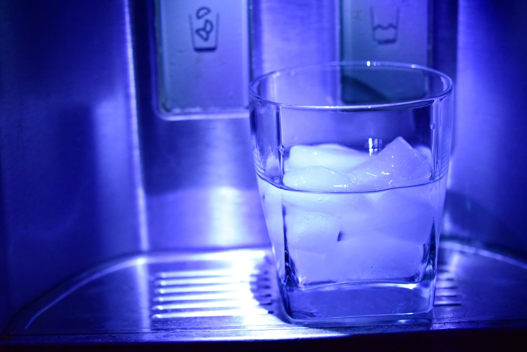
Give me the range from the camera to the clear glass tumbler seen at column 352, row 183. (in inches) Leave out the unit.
15.8

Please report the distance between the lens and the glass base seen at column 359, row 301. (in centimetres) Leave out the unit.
42.0

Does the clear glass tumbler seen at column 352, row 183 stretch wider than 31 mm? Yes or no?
yes

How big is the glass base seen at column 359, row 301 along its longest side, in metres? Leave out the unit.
0.063

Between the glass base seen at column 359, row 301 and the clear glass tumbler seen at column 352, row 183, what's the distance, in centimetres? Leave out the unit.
5.3

